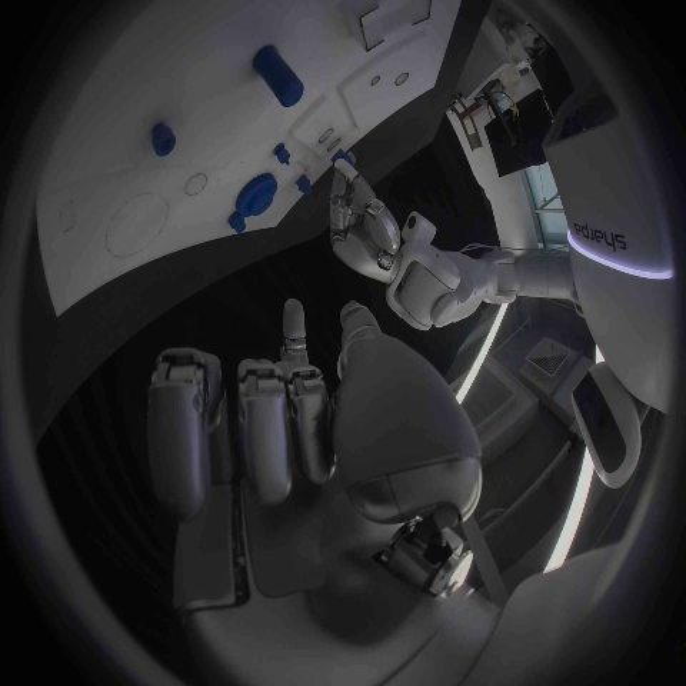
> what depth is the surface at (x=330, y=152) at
24.7 centimeters or so.
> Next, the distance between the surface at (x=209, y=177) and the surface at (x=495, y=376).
My estimate is 275.8 centimeters.
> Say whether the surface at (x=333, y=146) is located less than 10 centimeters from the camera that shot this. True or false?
false
